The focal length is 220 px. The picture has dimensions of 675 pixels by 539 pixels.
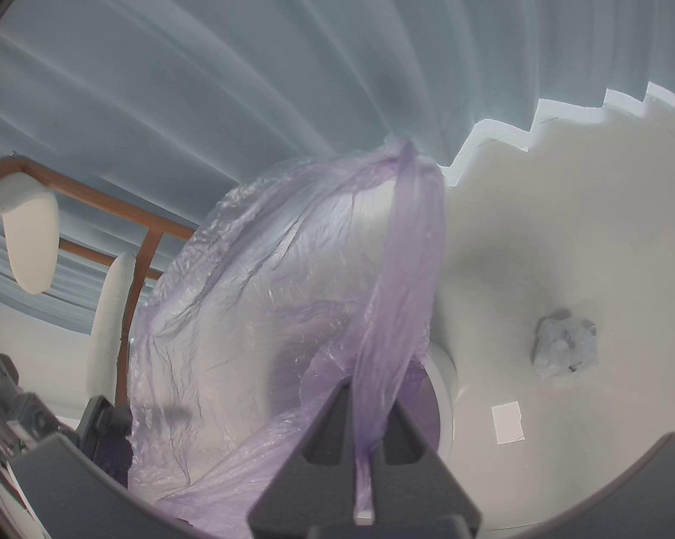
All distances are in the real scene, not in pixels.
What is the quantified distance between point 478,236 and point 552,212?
163mm

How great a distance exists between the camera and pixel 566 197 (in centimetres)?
28.7

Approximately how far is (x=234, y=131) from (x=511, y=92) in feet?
1.899

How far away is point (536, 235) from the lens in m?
0.315

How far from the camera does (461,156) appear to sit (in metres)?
0.449

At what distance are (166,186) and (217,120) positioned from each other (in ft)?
0.724

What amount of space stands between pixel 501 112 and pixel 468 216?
275 mm

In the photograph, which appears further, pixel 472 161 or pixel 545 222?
pixel 472 161

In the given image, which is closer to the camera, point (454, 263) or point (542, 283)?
point (542, 283)

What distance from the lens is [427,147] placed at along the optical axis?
434 millimetres

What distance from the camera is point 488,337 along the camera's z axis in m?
0.333

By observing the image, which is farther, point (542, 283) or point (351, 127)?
point (351, 127)

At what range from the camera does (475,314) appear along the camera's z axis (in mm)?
359

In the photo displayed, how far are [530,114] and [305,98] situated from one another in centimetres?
50.0

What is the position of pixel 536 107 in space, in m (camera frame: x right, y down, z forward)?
(0.435, -0.370, 0.306)

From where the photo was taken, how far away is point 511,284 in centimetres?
33.0

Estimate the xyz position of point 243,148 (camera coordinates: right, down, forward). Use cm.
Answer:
(-20.2, -25.1, 41.8)

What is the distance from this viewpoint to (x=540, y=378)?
252 millimetres

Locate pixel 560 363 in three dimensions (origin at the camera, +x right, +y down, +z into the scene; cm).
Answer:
(32.4, 14.4, 21.6)

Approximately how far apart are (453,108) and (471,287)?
37.4 centimetres

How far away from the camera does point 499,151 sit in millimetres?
396
